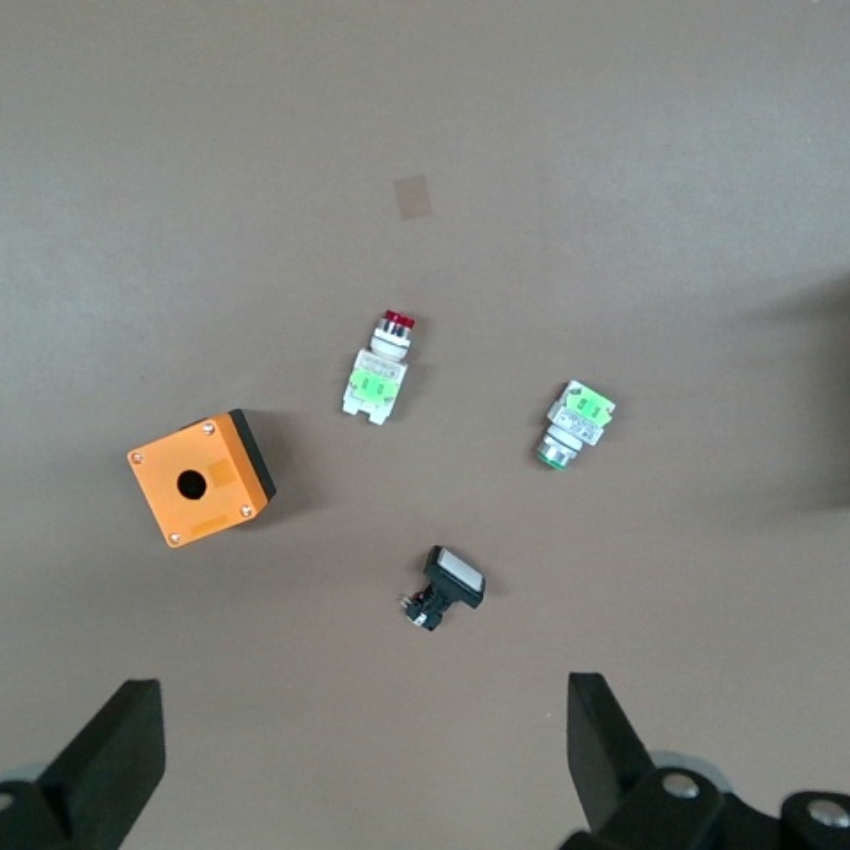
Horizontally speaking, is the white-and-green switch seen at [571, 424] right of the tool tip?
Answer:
yes
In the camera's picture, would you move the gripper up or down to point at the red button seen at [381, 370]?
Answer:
up
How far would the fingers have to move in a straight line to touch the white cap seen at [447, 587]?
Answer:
368 mm
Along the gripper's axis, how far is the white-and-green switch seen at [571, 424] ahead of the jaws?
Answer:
346 mm
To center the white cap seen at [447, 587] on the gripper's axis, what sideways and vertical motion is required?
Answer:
right by 36 mm; down by 87 mm
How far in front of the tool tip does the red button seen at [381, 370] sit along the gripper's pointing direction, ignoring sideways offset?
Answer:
349 mm
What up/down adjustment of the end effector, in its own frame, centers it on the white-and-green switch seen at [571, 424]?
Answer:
up by 38 mm
